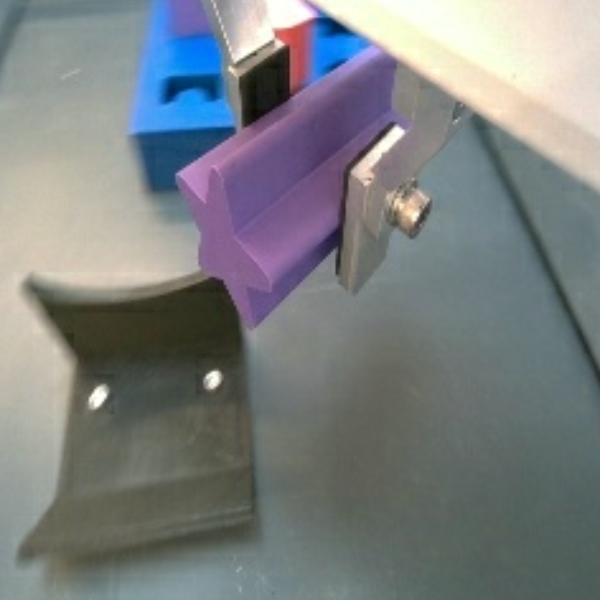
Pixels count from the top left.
- distance from camera to pixel (430, 441): 266 millimetres
- measured depth of pixel (502, 219): 353 millimetres
- distance from camera to pixel (8, 49): 449 millimetres
- depth at pixel (169, 349): 279 millimetres
- camera-to-pixel (306, 525) distance: 241 millimetres
- pixel (204, 456) z distance from camera: 249 millimetres
